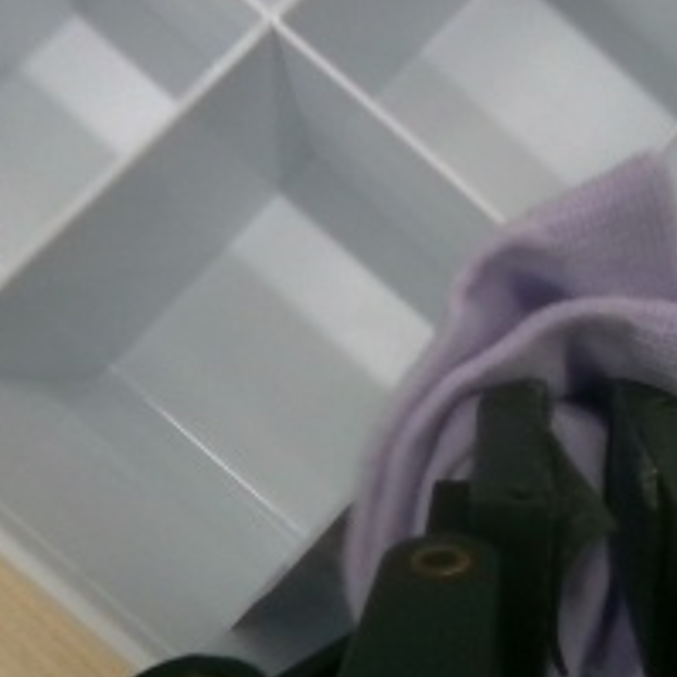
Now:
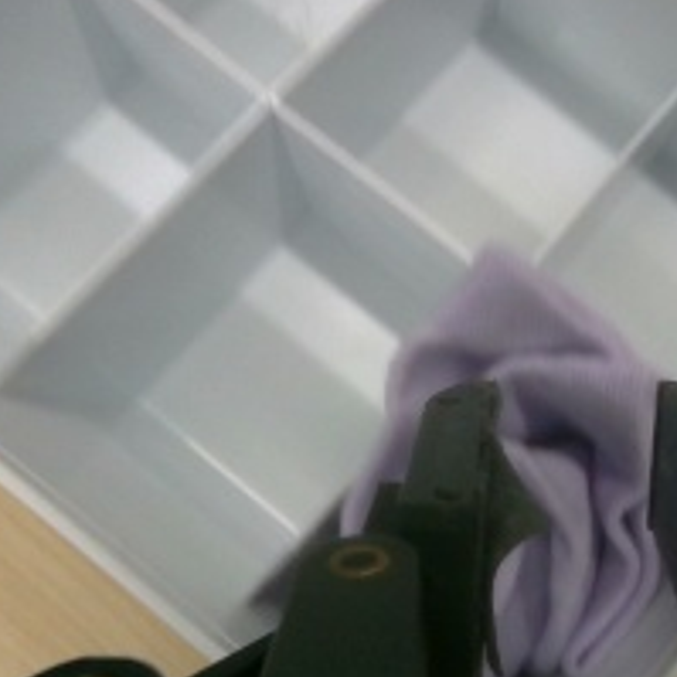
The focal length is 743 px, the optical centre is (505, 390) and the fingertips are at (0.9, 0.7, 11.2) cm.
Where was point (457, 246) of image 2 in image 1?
[484, 203]
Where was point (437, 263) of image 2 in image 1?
[460, 222]
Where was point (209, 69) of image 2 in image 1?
out of view
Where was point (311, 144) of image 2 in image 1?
[319, 75]
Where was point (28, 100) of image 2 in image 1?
out of view
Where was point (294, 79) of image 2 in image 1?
out of view
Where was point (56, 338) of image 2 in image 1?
[9, 292]
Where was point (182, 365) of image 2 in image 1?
[162, 329]
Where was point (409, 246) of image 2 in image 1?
[433, 207]
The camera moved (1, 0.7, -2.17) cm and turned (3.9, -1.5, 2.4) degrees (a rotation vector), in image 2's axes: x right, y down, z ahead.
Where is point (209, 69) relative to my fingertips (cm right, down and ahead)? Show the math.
Same point in image 1: out of view, so can't triangulate
Depth: about 15.7 cm
Right of the camera = (x - centre x) * depth / focal length = (209 - 505) * 15.7 / 743 = -6.3 cm
Down from the camera = (y - centre y) * depth / focal length = (69 - 390) * 15.7 / 743 = -6.8 cm
From the fingertips = (right, down, depth) - fingertips = (-6.3, -6.8, 15.7) - (0.9, 0.7, 11.2) = (-7.2, -7.5, 4.5) cm
Is that point where the fingertips would close? no
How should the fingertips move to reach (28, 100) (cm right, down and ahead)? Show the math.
Same point in image 1: out of view, so can't triangulate
Depth: about 17.6 cm
Right of the camera: about -11.4 cm
Down from the camera: about -7.0 cm
From the fingertips = (right, down, depth) - fingertips = (-11.4, -7.0, 17.6) - (0.9, 0.7, 11.2) = (-12.3, -7.7, 6.4) cm
Is that point where the fingertips would close? no
